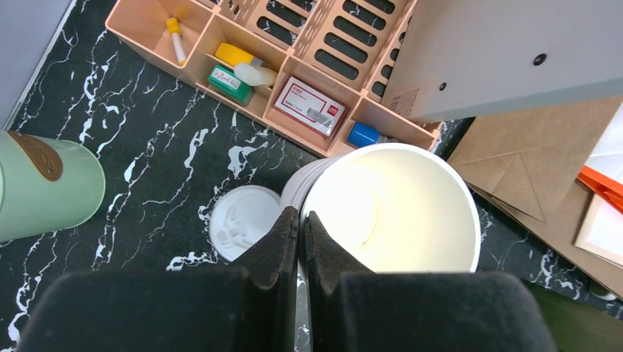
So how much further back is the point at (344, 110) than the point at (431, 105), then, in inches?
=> Along the optical axis, the point at (344, 110) is offset behind the point at (431, 105) by 2.4 inches.
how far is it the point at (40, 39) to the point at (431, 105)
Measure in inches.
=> From the point at (40, 39) to the point at (431, 105) it is 17.7 inches.
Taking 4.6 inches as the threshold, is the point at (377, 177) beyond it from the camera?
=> yep
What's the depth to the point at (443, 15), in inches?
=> The estimated depth of the point at (443, 15) from the camera is 12.5 inches.
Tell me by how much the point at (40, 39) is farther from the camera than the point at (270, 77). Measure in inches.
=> The front-to-back separation from the point at (270, 77) back to the point at (40, 39) is 2.4 inches.
